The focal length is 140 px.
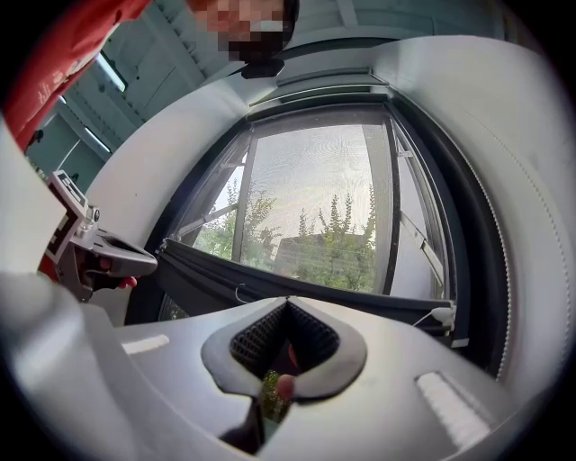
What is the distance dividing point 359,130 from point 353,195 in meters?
0.316

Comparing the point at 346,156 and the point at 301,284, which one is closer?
the point at 301,284

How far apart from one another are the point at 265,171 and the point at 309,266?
49.3cm

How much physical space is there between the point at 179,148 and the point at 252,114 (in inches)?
17.70

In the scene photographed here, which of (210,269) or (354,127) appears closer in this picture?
(210,269)

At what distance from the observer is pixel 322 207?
53.0 cm

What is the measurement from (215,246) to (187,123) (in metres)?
0.512

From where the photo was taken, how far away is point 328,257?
509mm

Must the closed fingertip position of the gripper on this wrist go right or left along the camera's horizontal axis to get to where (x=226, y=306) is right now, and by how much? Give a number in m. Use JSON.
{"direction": "left", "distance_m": 0.093}

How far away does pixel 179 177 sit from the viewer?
0.389m

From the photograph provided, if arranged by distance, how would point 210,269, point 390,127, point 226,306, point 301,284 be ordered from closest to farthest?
point 301,284
point 226,306
point 210,269
point 390,127

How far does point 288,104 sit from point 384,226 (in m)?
0.681

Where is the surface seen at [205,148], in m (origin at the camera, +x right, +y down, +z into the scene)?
(-0.332, -0.340, 0.458)

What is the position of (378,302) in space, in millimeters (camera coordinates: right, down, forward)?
(112, 87, 139)

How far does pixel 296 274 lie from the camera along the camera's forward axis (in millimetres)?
551

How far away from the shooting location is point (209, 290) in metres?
0.215

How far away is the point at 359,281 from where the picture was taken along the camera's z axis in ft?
1.492

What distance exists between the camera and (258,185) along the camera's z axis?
646 millimetres

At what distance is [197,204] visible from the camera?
44.7cm

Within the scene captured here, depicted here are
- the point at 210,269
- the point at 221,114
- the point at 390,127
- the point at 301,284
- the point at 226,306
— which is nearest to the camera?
the point at 301,284

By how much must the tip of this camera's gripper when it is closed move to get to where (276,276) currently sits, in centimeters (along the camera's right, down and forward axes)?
(-0.8, 1.1, 8.2)

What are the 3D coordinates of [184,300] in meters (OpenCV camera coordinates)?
(-0.219, 0.147, 0.234)

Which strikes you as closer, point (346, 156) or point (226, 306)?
point (226, 306)

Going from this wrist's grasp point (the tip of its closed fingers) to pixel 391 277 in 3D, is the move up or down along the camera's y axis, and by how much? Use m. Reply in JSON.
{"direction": "down", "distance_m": 0.099}

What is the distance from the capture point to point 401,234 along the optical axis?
35.4 cm

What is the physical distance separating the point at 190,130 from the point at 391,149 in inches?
29.54

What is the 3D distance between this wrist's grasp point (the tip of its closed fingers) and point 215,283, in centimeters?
16.1
